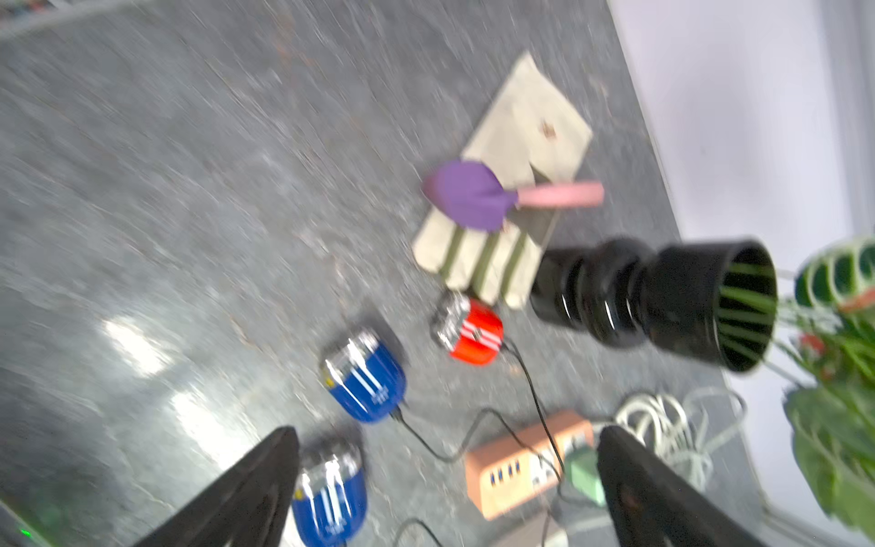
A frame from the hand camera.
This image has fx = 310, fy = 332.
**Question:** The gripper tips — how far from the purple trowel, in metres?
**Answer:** 0.241

